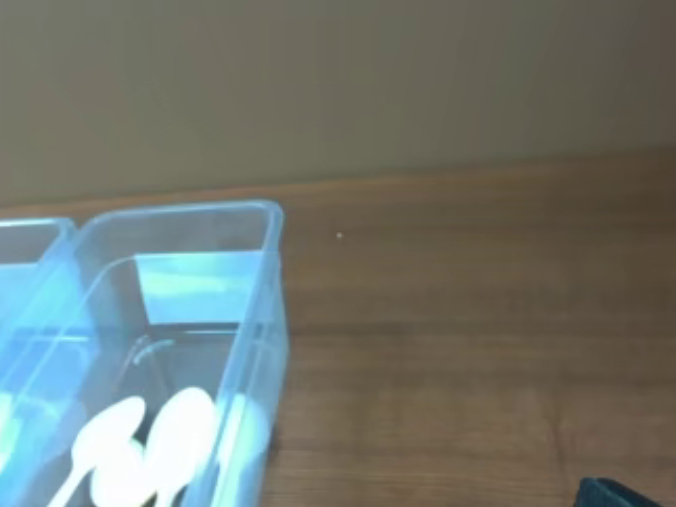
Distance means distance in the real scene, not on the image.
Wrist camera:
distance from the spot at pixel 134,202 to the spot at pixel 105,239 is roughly 245 mm
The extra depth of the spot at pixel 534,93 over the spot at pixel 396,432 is 224 mm.
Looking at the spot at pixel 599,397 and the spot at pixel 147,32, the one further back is the spot at pixel 147,32.
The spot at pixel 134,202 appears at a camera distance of 661 mm.
